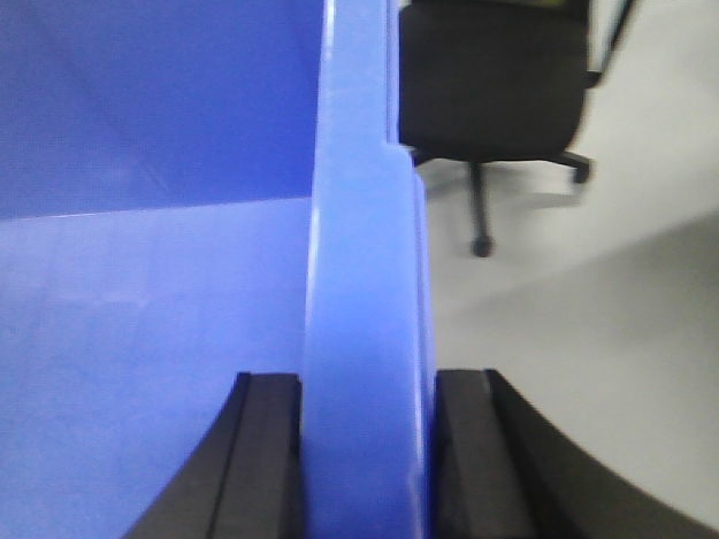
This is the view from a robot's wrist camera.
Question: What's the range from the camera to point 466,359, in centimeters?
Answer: Its depth is about 138.6 cm.

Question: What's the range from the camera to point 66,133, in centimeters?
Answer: Its depth is about 27.1 cm.

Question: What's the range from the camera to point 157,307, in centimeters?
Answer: Its depth is about 29.3 cm.

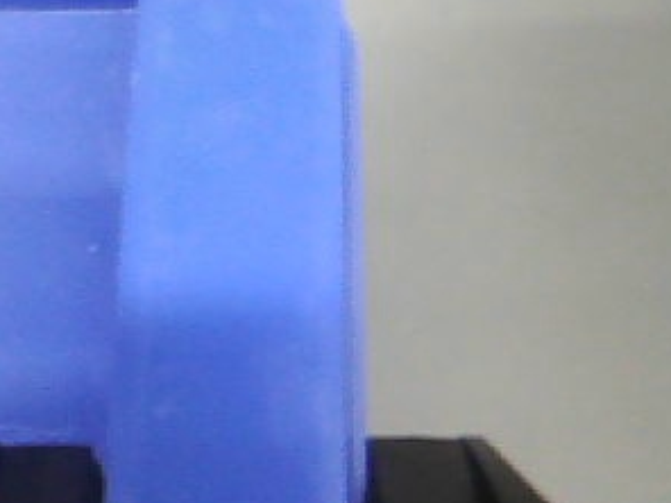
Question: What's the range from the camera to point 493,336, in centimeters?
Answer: Its depth is about 125.4 cm.

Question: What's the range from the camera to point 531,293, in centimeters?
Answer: Its depth is about 114.1 cm.

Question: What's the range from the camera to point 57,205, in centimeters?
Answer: Its depth is about 30.4 cm.

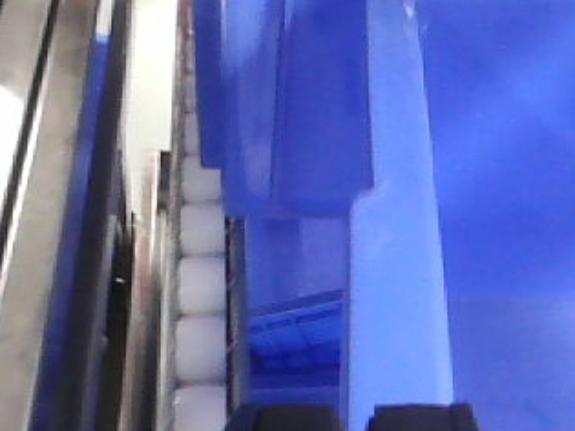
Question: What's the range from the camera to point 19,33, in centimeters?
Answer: Its depth is about 58.0 cm.

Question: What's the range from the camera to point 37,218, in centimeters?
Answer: Its depth is about 44.4 cm.

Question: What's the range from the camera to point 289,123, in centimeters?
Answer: Its depth is about 41.7 cm.

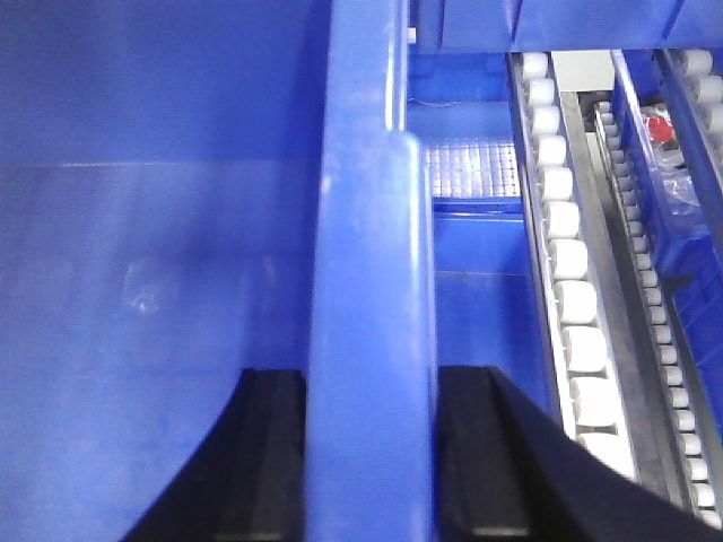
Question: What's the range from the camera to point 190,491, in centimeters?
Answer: Its depth is about 7.7 cm.

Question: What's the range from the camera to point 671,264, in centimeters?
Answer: Its depth is about 92.4 cm.

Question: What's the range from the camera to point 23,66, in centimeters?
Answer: Its depth is about 25.4 cm.

